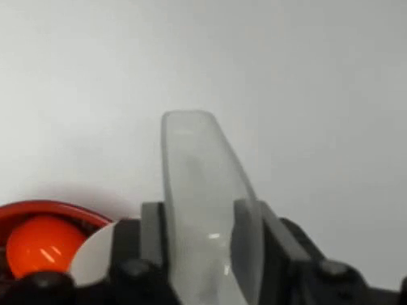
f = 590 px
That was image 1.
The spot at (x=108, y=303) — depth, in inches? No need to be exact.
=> Around 5 in
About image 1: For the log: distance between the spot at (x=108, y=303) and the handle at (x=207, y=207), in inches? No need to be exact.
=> Around 2 in
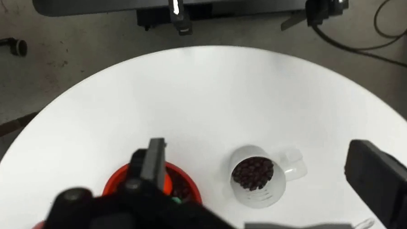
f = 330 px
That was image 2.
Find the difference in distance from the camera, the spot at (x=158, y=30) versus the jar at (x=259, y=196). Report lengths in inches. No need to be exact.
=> Around 33 in
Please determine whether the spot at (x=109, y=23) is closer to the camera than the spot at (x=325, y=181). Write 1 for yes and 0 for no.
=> 0
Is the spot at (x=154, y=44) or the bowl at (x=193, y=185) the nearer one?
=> The bowl at (x=193, y=185)
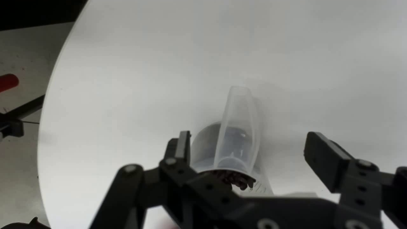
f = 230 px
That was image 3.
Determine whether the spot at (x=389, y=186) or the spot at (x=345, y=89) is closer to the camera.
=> The spot at (x=389, y=186)
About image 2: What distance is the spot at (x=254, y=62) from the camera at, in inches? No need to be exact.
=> Around 22 in
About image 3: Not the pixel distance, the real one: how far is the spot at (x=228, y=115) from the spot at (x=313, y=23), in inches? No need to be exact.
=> Around 4 in
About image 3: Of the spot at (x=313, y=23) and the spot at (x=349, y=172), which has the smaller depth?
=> The spot at (x=349, y=172)
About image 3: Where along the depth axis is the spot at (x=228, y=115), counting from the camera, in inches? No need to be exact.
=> Around 10 in
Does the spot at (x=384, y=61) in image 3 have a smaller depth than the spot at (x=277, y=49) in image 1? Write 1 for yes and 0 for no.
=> 1
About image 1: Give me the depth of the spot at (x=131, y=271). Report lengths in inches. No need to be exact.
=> Around 5 in
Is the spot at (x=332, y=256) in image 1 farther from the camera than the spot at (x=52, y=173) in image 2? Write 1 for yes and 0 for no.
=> 0
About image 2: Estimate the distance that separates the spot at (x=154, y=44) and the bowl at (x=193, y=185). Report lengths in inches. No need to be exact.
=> Around 40 in
